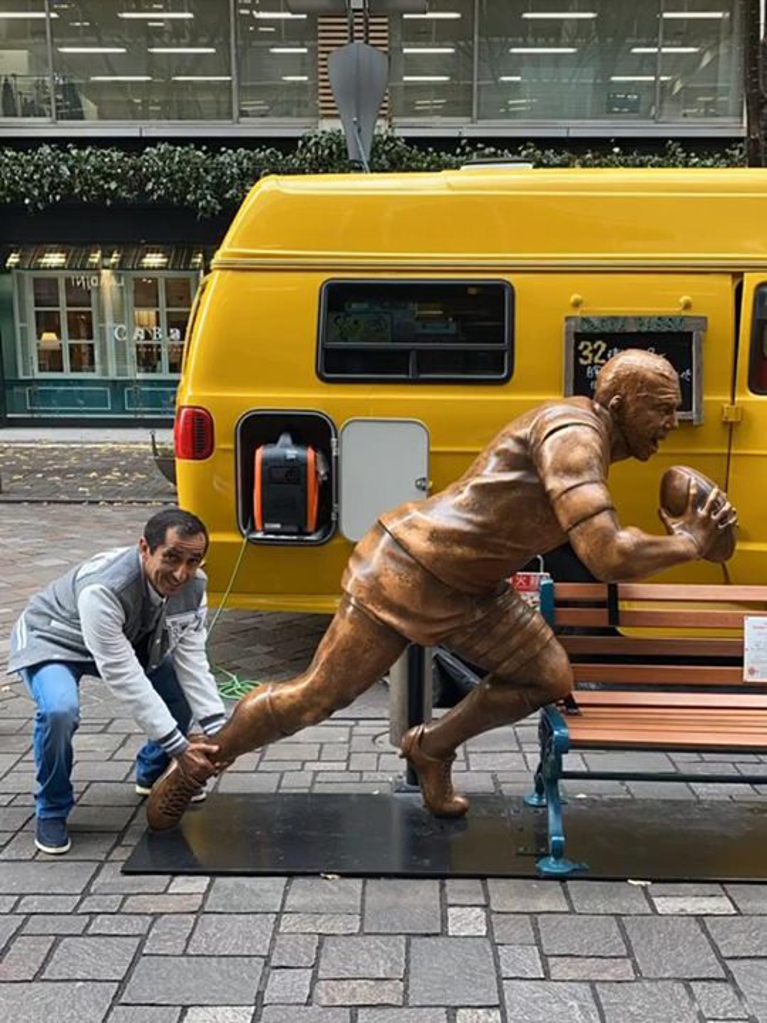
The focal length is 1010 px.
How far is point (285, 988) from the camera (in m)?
2.865
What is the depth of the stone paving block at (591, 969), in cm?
294.1
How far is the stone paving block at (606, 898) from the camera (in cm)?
333.2
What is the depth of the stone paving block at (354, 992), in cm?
283.4
